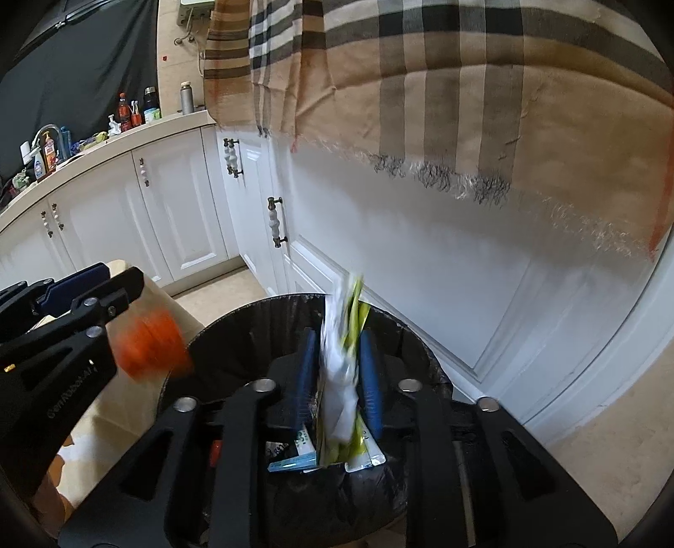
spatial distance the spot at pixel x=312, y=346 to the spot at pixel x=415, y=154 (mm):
145
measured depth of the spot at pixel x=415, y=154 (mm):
165
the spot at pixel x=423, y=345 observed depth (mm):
242
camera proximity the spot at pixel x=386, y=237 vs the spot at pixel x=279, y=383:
spot at pixel x=279, y=383
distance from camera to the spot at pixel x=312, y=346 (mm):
102
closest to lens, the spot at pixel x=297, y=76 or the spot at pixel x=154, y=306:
spot at pixel x=297, y=76
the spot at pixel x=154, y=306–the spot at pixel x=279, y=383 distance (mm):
309
